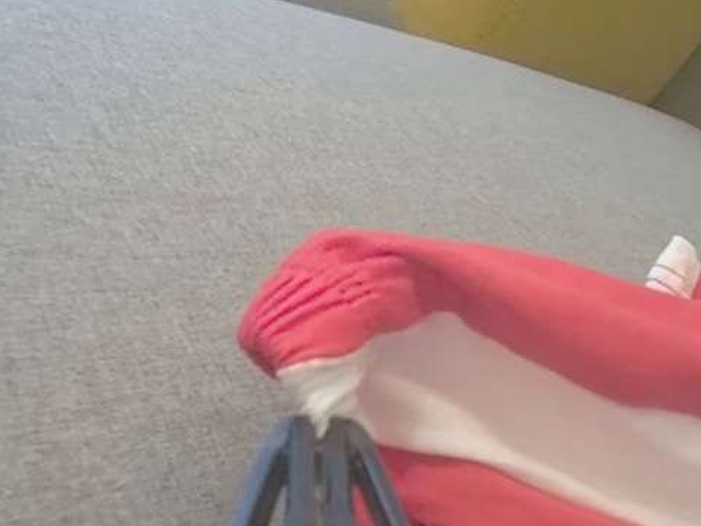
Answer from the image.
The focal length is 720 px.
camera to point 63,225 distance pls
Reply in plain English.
About 17.0 cm from the camera.

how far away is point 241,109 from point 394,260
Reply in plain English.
My estimate is 15.3 cm.

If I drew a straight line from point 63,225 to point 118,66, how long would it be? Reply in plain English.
Approximately 8.6 cm.

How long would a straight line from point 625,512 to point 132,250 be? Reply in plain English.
They're about 12.3 cm apart.

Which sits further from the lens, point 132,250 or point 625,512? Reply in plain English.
Point 132,250 is the farther one.

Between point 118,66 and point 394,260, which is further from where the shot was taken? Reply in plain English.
Point 118,66 is the farther one.

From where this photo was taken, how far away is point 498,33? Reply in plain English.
68.2 cm from the camera.

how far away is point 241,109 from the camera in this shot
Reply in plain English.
Somewhere near 25.2 cm.

